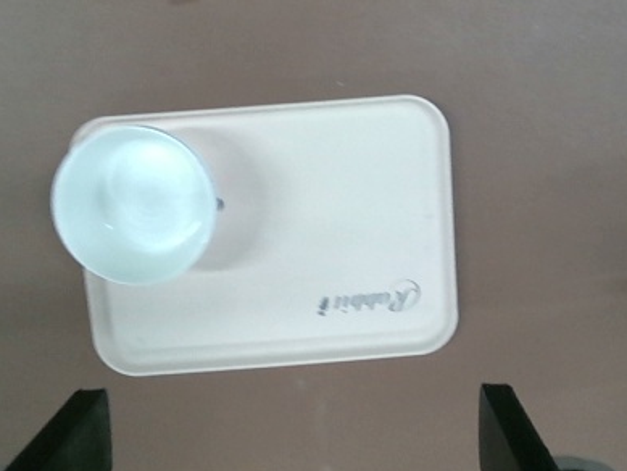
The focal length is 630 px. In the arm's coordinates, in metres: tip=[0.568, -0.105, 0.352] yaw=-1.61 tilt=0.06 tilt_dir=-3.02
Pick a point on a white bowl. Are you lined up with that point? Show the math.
White bowl: at (132, 194)
Going straight down, the gripper lands at: (320, 173)
Error right in the picture ≈ -0.152 m
Error up in the picture ≈ -0.011 m
Picture right, in the arm's axes = (cos(yaw), sin(yaw)) = (cos(-1.61), sin(-1.61)) = (-0.039, -0.999)
Picture up, in the arm's axes = (-sin(yaw), cos(yaw)) = (0.999, -0.039)
Move = error right × picture right + error up × picture up = -0.152 × (-0.039, -0.999) + (-0.011) × (0.999, -0.039) = (-0.005, 0.152) m
Target = tip + move = (0.568, -0.105) + (-0.005, 0.152) = (0.563, 0.047) m
Distance to move = √((-0.005)² + 0.152²) = 0.152 m
Lined up (within 0.02 m)? 0.152 ≥ 0.02, so no
